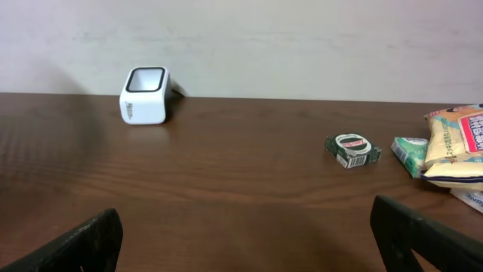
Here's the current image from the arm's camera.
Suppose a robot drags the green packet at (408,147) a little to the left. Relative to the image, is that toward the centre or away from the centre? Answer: toward the centre
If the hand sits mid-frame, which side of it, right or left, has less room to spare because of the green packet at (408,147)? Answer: right
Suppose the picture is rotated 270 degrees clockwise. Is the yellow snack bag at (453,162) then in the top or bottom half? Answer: top
